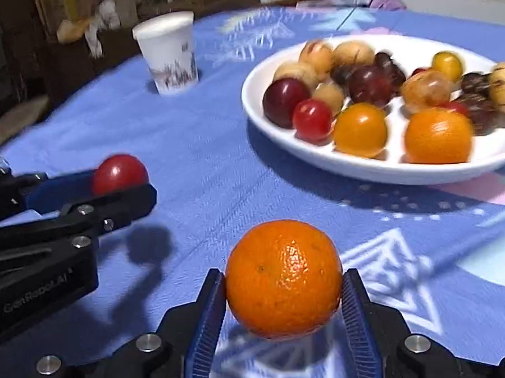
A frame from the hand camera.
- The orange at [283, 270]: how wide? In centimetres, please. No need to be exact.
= 4
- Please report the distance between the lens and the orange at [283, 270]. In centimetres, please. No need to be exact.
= 11
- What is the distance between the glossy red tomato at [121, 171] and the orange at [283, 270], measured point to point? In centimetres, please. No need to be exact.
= 10
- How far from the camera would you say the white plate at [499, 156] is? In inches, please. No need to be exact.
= 7
